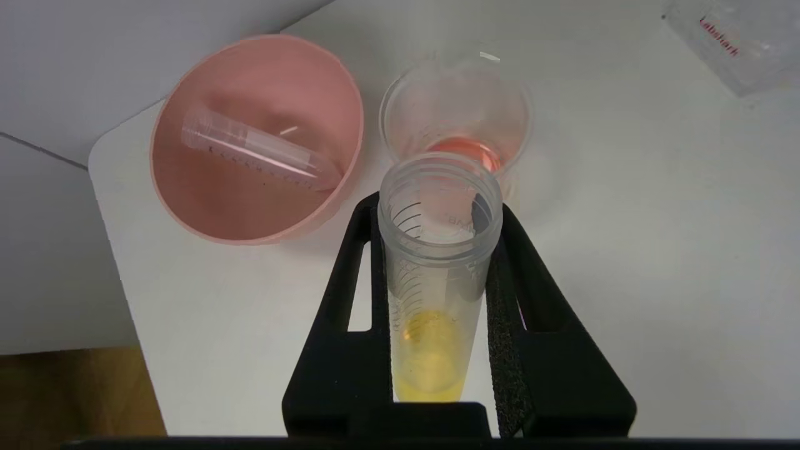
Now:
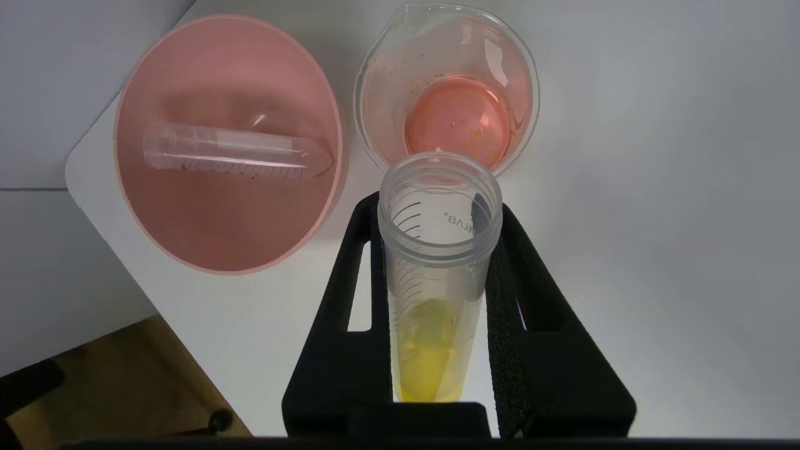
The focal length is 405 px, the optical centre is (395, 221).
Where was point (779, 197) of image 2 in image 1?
[732, 285]
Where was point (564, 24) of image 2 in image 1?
[558, 112]
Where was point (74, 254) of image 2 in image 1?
[58, 240]
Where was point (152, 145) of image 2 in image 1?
[191, 125]
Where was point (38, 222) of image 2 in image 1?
[44, 192]
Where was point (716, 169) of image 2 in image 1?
[678, 251]
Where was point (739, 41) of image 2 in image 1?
[697, 151]
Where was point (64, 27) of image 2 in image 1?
[152, 25]
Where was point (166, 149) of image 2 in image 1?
[202, 130]
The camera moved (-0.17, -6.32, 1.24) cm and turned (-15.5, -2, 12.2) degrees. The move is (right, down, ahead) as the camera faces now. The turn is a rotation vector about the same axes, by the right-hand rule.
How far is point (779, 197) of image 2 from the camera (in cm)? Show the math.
Match in image 1: (732, 285)
Lens distortion: small
Without the rotation = (732, 285) rotated by (15.5, 2, -12.2) degrees = (757, 98)
Parallax in y = 98 - 197 = -99 px
Pixels from centre = 98 - 221 = -123 px
Depth = (focal length * move down - pixels from centre * move ahead) / parallax = (405 * (-6.32) - (-123) * 1.24) / (-99) = (-2559.6 - (-152.52)) / (-99) = -2407.08 / (-99) = 24.3 cm
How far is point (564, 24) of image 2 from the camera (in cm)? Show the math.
Match in image 1: (558, 112)
Lens distortion: small
Without the rotation = (558, 112) rotated by (15.5, 2, -12.2) degrees = (554, -61)
Parallax in y = -61 - 24 = -85 px
Pixels from centre = -61 - 221 = -282 px
Depth = (focal length * move down - pixels from centre * move ahead) / parallax = (405 * (-6.32) - (-282) * 1.24) / (-85) = (-2559.6 - (-349.68)) / (-85) = -2209.92 / (-85) = 26.0 cm
